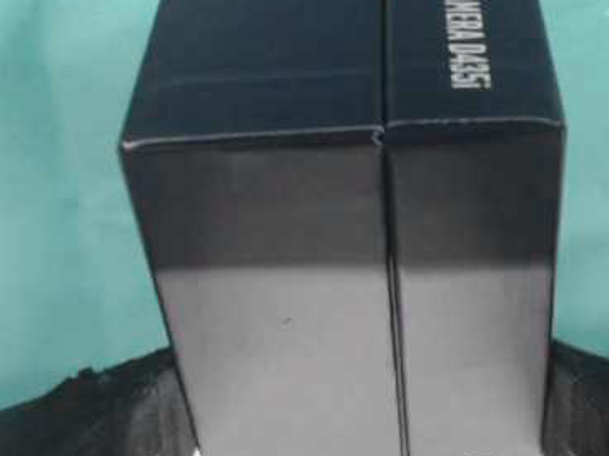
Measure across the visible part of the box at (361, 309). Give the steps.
Real size: about 4.9 cm
Endpoints: (162, 309), (549, 309)
Size in the image = 549 - 162 = 387 px
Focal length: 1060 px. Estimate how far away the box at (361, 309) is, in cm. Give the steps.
Distance = focal length * real size / size in the image = 1060 * 4.9 / 387 = 13.4 cm
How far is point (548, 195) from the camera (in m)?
0.120
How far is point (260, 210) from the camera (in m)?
0.122
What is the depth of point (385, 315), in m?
0.134
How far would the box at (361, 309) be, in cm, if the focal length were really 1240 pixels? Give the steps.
Distance = focal length * real size / size in the image = 1240 * 4.9 / 387 = 15.7 cm
